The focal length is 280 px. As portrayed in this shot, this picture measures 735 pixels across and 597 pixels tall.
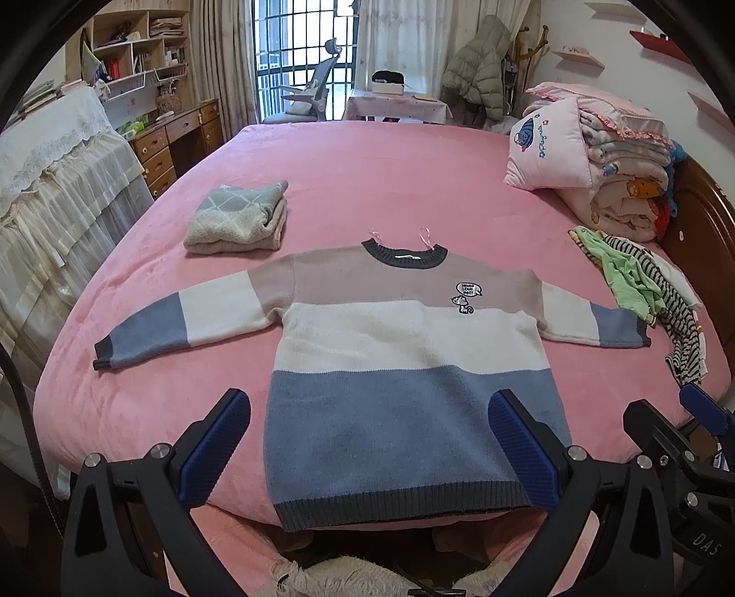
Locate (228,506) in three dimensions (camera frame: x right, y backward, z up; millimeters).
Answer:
(-173, -261, -245)

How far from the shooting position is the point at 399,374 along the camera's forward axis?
378 millimetres

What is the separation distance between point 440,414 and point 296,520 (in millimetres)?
223

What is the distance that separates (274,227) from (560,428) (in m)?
0.630

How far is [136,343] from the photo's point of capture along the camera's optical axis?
0.370m

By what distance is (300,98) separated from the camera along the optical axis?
152.2cm

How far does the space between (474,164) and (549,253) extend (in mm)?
566

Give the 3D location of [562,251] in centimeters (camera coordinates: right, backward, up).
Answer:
(55.3, -64.0, 16.8)

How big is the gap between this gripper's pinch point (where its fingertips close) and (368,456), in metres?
0.218

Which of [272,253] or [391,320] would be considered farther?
[272,253]

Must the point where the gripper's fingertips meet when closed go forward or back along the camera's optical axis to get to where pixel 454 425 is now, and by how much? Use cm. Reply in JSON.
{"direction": "forward", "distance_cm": 19.4}

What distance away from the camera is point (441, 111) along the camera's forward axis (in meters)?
1.504

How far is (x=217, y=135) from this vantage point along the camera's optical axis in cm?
184.1

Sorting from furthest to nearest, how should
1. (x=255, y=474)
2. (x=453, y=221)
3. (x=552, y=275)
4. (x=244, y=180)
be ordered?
(x=244, y=180), (x=453, y=221), (x=552, y=275), (x=255, y=474)

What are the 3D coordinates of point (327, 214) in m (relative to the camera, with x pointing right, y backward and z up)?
(-0.095, -0.658, 0.237)

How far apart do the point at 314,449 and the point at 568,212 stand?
108.1 centimetres

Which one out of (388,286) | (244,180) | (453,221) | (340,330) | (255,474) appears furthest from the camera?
(244,180)

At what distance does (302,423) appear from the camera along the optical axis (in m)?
0.324

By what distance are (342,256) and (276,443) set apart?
36.8cm

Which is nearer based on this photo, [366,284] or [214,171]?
[366,284]

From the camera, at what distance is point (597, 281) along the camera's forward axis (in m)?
0.569

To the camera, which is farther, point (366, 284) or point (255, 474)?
point (366, 284)

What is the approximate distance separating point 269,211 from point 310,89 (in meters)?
1.884

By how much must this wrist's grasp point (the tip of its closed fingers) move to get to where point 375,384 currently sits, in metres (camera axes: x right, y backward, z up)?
(0.013, -0.237, -0.063)

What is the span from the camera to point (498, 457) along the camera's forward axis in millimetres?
297

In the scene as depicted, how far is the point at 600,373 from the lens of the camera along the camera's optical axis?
0.387m

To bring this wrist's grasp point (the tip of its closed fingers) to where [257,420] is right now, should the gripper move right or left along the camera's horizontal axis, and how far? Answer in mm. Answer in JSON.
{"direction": "left", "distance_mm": 141}
